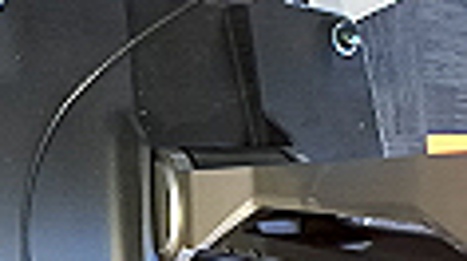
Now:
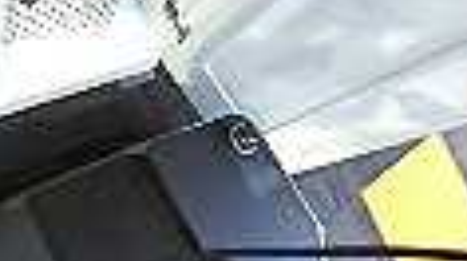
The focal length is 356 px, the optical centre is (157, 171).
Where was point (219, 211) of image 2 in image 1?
[293, 86]
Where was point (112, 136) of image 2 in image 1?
hidden
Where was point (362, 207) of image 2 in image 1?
hidden
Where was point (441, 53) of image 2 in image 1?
out of view
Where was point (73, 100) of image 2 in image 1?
out of view
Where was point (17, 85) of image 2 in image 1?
out of view
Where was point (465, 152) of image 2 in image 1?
out of view
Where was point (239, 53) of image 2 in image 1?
out of view
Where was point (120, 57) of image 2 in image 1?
out of view
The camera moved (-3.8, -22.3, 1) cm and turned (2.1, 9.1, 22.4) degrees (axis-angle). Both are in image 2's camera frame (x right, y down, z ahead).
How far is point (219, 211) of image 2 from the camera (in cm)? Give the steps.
In image 1: (293, 86)
Lens distortion: small
Without the rotation = (293, 86) rotated by (-2.1, -9.1, -22.4) degrees = (194, 70)
Shift in y = 70 − 211 = -141 px
Pixels from centre = 70 − 171 = -101 px
Depth = (focal length × move down − pixels from centre × move ahead) / shift = (356 × (-22.3) − (-101) × 1) / (-141) = (-7938.8 − (-101)) / (-141) = -7837.8 / (-141) = 55.6 cm
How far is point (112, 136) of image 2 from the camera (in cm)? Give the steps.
In image 1: hidden, so can't triangulate
Depth by eye ≈ 82.7 cm
